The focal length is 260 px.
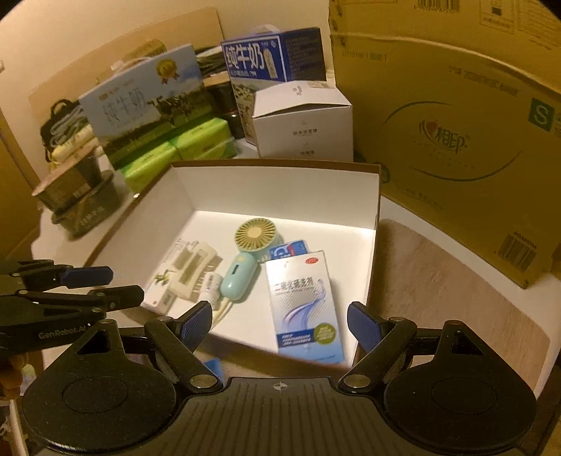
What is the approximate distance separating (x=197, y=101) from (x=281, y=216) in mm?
353

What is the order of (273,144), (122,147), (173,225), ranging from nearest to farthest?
(273,144) → (173,225) → (122,147)

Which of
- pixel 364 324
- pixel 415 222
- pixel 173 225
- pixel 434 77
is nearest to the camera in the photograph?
pixel 364 324

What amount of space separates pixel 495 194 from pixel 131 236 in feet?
1.667

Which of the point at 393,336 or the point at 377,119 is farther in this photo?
the point at 377,119

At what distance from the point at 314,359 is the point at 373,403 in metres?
0.203

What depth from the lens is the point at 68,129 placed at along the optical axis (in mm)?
757

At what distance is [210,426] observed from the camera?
4.2cm

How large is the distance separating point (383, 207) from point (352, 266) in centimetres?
13.5

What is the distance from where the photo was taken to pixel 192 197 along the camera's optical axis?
1.514 ft

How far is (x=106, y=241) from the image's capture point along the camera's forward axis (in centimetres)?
30.9

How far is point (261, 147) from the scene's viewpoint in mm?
337

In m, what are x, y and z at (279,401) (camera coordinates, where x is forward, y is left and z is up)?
(0.051, 0.000, -0.035)

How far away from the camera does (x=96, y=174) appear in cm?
50.8

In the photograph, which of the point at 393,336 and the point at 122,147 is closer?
the point at 393,336

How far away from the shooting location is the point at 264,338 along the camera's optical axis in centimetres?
30.7

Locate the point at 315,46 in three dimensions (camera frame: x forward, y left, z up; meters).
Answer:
(0.360, -0.061, 0.340)

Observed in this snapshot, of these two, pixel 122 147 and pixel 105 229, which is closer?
pixel 122 147

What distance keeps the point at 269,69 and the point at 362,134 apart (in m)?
0.205

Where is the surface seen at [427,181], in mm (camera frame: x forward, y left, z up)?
(332, -214, 90)

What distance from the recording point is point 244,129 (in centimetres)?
61.3

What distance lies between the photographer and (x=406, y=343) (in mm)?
74

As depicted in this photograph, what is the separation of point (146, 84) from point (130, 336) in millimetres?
554
